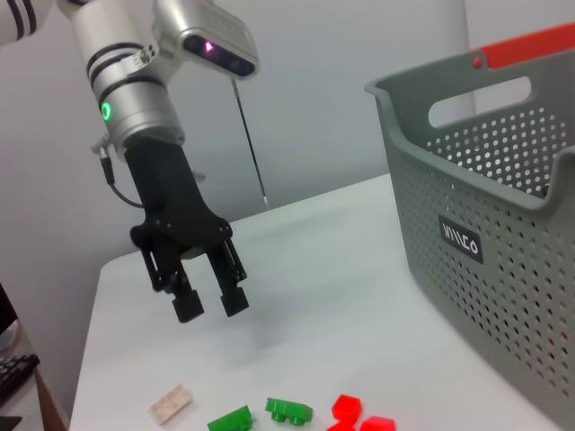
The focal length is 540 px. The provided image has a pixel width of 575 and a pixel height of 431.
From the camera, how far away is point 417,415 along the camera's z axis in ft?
1.240

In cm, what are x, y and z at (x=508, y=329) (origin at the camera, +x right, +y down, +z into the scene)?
(13.7, 7.1, 35.1)

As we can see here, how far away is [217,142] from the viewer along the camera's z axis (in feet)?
2.608

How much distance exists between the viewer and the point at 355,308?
0.512 m

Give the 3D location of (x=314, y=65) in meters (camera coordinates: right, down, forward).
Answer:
(0.031, -0.218, 0.787)

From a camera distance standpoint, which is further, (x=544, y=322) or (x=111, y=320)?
(x=111, y=320)

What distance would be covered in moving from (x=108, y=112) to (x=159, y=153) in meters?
0.058

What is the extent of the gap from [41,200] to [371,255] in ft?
1.517

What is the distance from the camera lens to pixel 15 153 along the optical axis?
725 mm

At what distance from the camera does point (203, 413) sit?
43.2 cm

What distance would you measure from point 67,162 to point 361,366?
512mm

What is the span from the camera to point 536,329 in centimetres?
31.9

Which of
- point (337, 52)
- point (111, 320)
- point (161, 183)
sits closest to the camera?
point (161, 183)

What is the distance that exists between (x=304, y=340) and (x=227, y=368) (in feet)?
0.232

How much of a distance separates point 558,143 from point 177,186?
382mm

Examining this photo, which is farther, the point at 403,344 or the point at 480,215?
the point at 403,344

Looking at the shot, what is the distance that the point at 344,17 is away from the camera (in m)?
0.771

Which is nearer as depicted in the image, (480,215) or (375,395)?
(480,215)

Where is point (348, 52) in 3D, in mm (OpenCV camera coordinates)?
(79, -238, 789)

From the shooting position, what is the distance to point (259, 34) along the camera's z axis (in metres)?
0.757

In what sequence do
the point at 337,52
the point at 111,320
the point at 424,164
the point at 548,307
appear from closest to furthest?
the point at 548,307 → the point at 424,164 → the point at 111,320 → the point at 337,52

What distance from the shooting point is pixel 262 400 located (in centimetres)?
42.9

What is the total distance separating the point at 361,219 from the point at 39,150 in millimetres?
436
